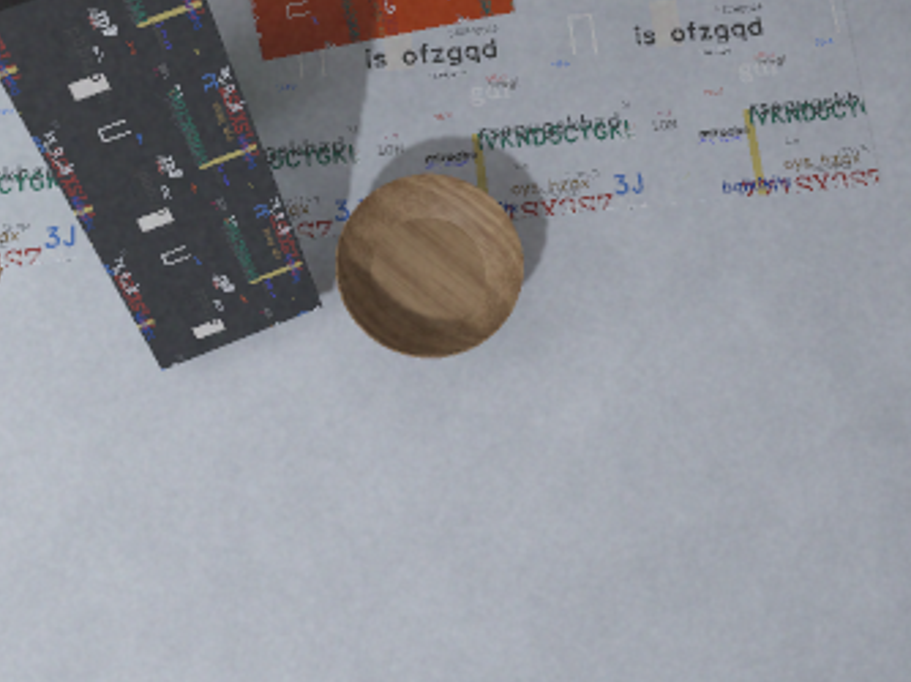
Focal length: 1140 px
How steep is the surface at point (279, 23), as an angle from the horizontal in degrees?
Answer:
12 deg
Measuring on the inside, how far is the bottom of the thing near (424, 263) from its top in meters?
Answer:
0.023 metres
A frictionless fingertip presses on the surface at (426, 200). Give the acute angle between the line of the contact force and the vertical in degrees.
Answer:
45 deg
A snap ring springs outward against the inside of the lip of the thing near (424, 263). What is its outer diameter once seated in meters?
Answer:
0.104 metres
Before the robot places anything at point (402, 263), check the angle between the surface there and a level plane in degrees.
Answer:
0 deg
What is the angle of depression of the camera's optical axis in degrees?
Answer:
81 deg
